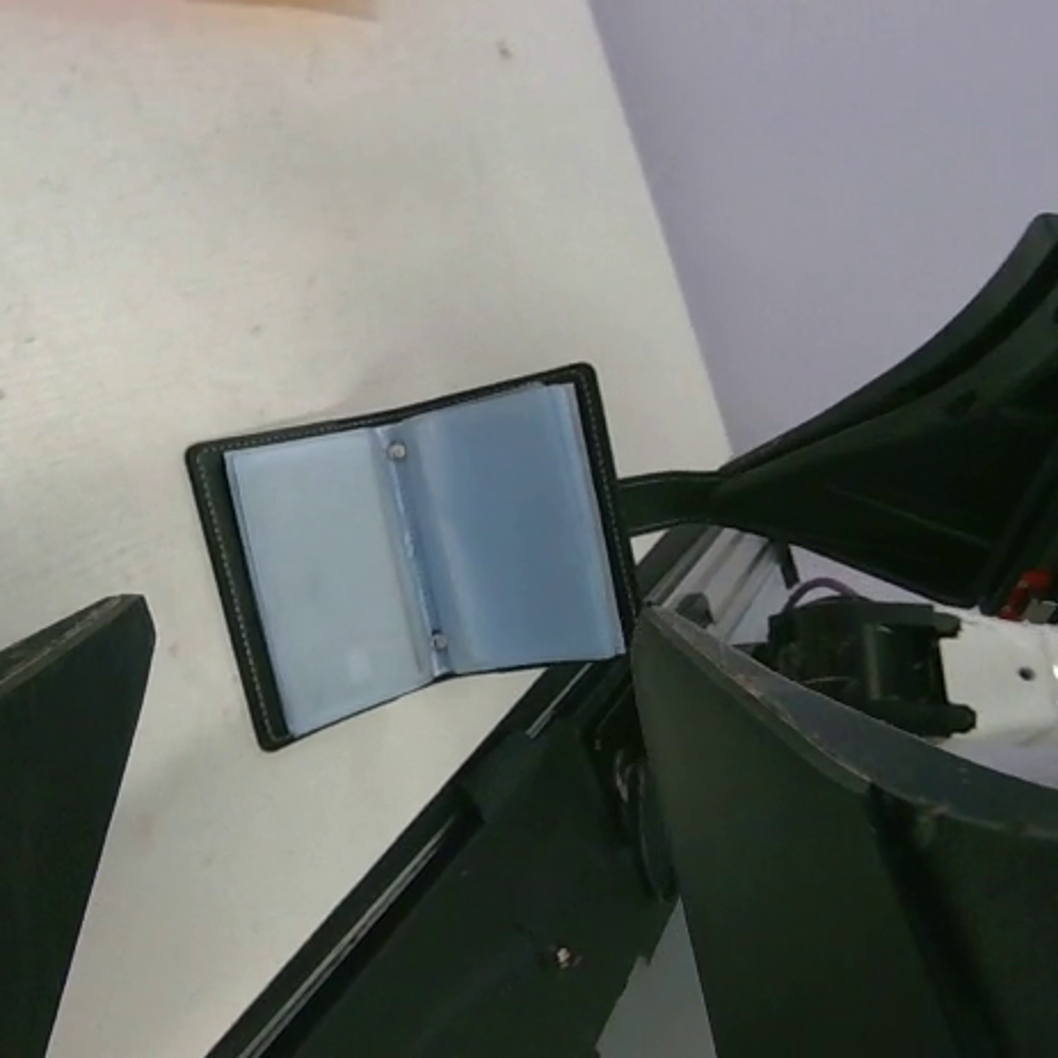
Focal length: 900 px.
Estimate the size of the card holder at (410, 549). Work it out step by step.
Actual size ≈ 13.3 cm
Opposite edges: (225, 599), (614, 505)
Apparent size = √((614 - 225)² + (599 - 505)²) = 400 px
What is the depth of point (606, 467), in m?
0.303
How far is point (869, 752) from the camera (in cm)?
8.5
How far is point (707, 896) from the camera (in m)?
0.112
